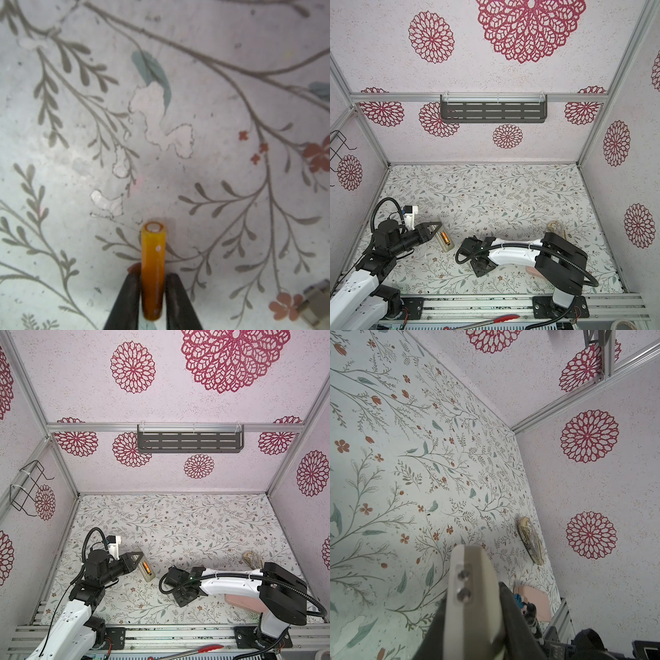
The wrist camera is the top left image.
- How wide is the slim orange cylindrical battery near (152, 254), for grasping purposes?
- 1.0 cm
- Estimate the physical length of the slim orange cylindrical battery near (152, 254) from the picture.
- 4.5 cm
- How far away does the slim orange cylindrical battery near (152, 254) sit from the point where this was shot?
- 8.3 cm
